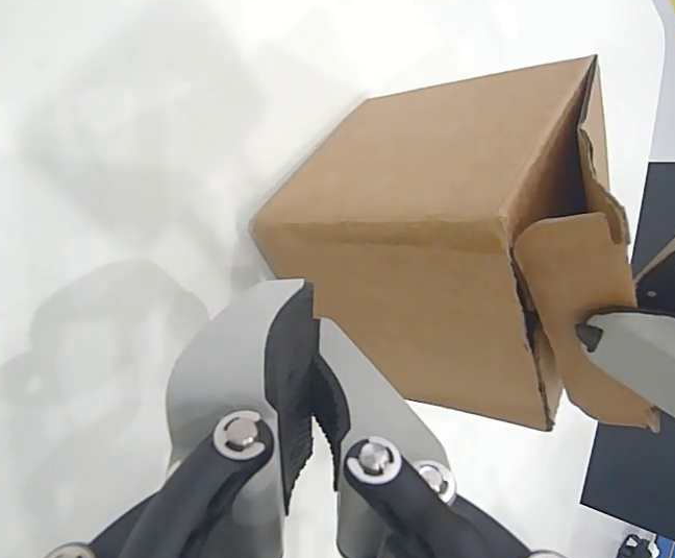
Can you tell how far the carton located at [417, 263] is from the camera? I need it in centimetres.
Roughly 13.4 centimetres from the viewpoint.
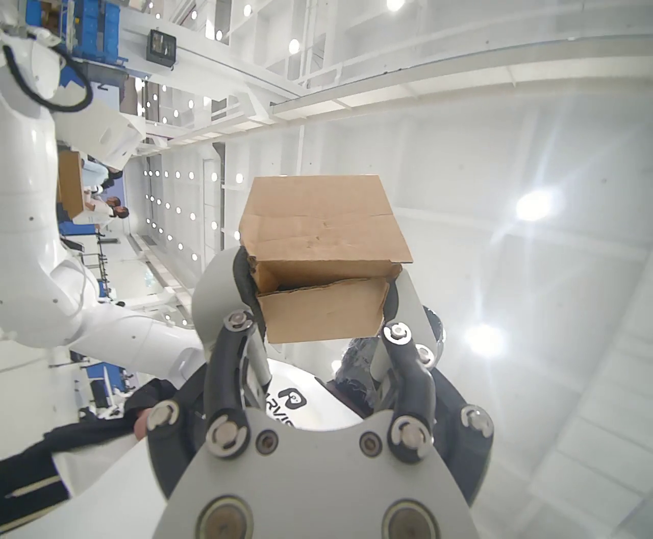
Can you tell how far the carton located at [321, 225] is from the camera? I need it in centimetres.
Roughly 12.2 centimetres from the viewpoint.
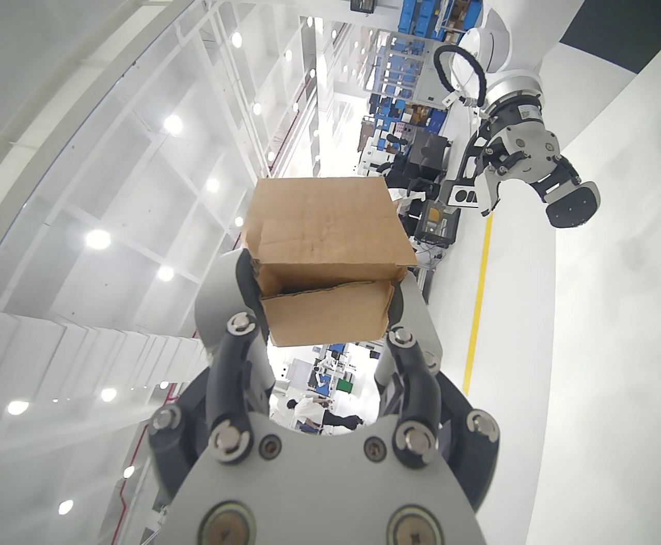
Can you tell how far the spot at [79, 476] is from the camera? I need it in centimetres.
Roughly 513.2 centimetres from the viewpoint.
